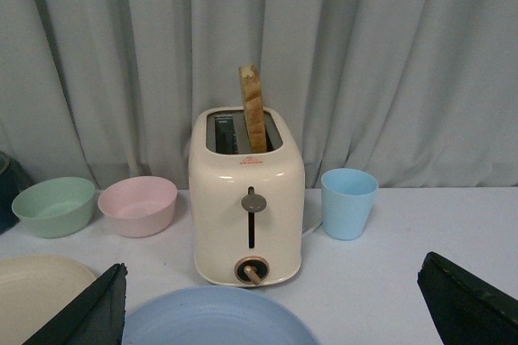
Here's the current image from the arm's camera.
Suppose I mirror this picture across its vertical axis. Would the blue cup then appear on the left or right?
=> left
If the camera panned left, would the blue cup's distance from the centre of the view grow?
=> yes
